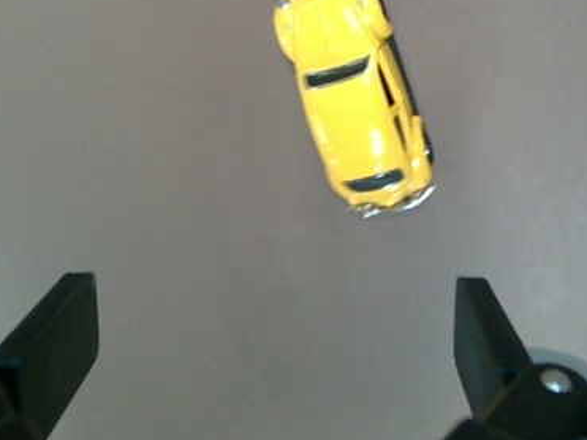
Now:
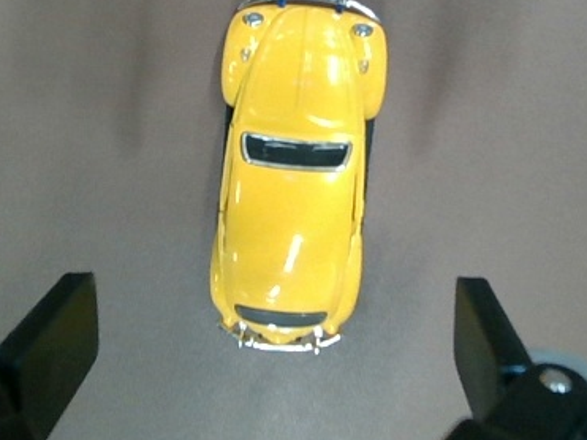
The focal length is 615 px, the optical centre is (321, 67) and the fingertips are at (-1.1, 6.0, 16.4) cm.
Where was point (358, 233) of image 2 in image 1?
[403, 110]
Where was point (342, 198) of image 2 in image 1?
[376, 91]
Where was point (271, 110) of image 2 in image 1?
[313, 54]
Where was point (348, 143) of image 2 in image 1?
[368, 55]
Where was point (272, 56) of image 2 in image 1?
[302, 21]
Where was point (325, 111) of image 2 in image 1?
[346, 42]
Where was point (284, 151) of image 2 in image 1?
[329, 75]
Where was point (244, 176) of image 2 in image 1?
[311, 99]
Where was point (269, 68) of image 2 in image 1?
[303, 29]
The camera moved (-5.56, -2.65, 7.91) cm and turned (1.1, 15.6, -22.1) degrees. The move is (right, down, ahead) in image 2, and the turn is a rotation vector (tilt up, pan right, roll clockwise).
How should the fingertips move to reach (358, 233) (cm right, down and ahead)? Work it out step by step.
Same point in image 1: (403, 110)
Lens distortion: small
Corrected for the turn = (403, 110) rotated by (-1.1, -15.6, 22.1) degrees = (214, 118)
Shift in x = 214 - 358 = -144 px
Pixels from centre = 214 - 321 = -107 px
Depth = (focal length × move right - pixels from centre × move ahead) / shift = (615 × (-5.56) - (-107) × 7.91) / (-144) = (-3419.4 - (-846.37)) / (-144) = -2573.03 / (-144) = 17.9 cm
Right of the camera = (x - centre x) × depth / focal length = (358 - 321) × 17.9 / 615 = 1.1 cm
Down from the camera = (y - centre y) × depth / focal length = (233 - 67) × 17.9 / 615 = 4.8 cm
Offset = (right, down, depth) - fingertips = (1.1, 4.8, 17.9) - (-1.1, 6.0, 16.4) = (2.2, -1.2, 1.5) cm
Would the fingertips close on that exact spot? no
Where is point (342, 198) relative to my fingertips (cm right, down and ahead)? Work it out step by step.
Same point in image 1: (376, 91)
Lens distortion: small
Corrected for the turn = (376, 91) rotated by (-1.1, -15.6, 22.1) degrees = (196, 90)
Shift in x = 196 - 342 = -146 px
Pixels from centre = 196 - 321 = -125 px
Depth = (focal length × move right - pixels from centre × move ahead) / shift = (615 × (-5.56) - (-125) × 7.91) / (-146) = (-3419.4 - (-988.75)) / (-146) = -2430.65 / (-146) = 16.6 cm
Right of the camera = (x - centre x) × depth / focal length = (342 - 321) × 16.6 / 615 = 0.6 cm
Down from the camera = (y - centre y) × depth / focal length = (198 - 67) × 16.6 / 615 = 3.5 cm
Offset = (right, down, depth) - fingertips = (0.6, 3.5, 16.6) - (-1.1, 6.0, 16.4) = (1.7, -2.5, 0.2) cm
Would the fingertips close on that exact spot? no
